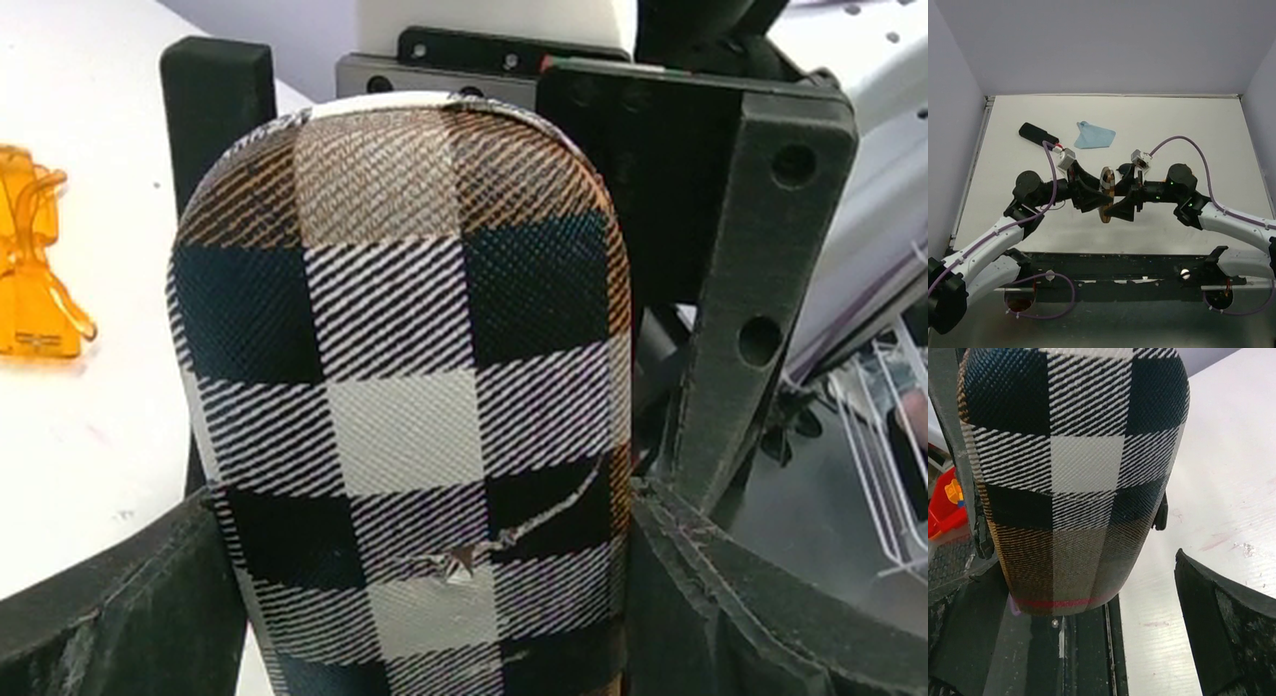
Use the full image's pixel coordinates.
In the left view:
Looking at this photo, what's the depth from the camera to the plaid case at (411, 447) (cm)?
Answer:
Close to 10.9 centimetres.
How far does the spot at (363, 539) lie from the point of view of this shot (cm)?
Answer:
I'd say 11.5 centimetres.
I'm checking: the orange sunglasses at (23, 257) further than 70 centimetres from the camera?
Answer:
Nope.
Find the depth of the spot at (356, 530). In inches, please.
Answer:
Around 4.5 inches.
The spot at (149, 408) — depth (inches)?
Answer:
17.1 inches from the camera.
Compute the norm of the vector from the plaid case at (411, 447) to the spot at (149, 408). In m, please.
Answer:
That's roughly 0.360 metres.
